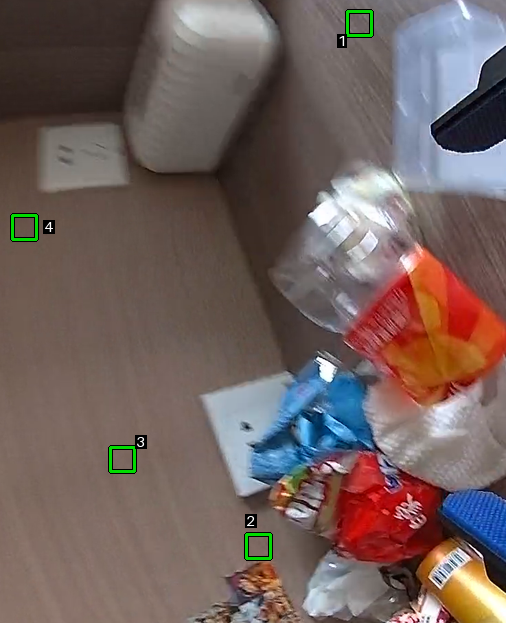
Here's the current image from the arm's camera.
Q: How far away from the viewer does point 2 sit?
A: Somewhere near 0.298 meters.
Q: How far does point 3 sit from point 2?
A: My estimate is 0.125 meters.
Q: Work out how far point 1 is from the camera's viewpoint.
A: Roughly 0.227 meters from the viewpoint.
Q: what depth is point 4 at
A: 0.333 meters, roughly.
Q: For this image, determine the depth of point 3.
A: Approximately 0.292 meters.
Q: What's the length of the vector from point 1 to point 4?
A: It comes to 0.312 meters.
